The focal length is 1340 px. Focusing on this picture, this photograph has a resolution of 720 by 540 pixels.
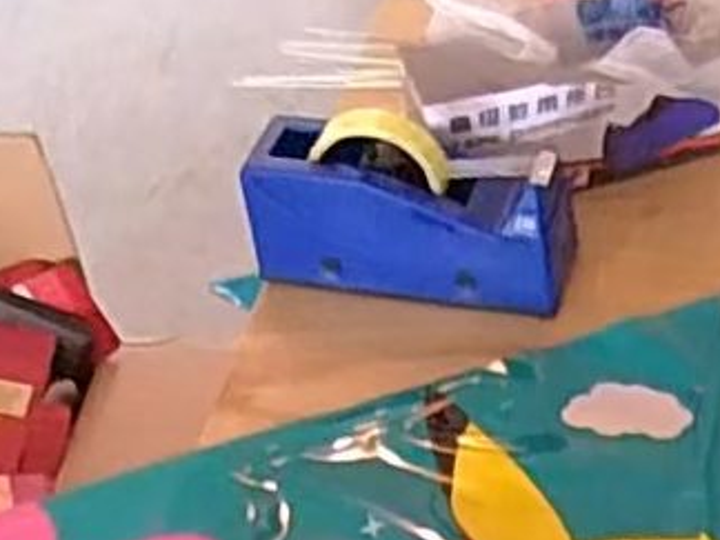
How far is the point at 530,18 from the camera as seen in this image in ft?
2.967

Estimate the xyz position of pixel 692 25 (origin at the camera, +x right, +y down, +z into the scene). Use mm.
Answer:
(221, -162, 874)

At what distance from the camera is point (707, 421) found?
76.1cm

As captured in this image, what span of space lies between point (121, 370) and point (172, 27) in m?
1.106

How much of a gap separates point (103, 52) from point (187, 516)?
57.48 inches

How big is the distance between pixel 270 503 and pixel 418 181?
8.58 inches

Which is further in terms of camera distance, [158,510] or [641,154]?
[641,154]

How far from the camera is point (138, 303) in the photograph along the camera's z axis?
166.1 centimetres

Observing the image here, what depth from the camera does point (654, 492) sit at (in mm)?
735

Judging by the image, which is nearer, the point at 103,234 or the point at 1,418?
the point at 1,418

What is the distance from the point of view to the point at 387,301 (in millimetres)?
874

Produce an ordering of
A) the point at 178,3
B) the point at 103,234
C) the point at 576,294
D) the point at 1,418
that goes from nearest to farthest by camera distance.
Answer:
1. the point at 576,294
2. the point at 1,418
3. the point at 103,234
4. the point at 178,3

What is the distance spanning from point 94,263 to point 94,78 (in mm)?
439

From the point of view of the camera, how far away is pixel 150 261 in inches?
68.39

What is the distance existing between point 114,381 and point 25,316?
0.098 m

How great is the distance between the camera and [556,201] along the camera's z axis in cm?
81.6

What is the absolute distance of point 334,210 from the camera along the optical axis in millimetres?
851

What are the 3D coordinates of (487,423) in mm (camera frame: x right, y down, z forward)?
(75, 90, 790)

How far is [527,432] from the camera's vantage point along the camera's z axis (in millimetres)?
783

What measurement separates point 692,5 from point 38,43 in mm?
1501

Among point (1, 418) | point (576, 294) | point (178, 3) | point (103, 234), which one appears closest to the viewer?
point (576, 294)

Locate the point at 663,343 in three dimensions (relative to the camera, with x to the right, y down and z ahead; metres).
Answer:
(0.185, 0.045, 0.814)
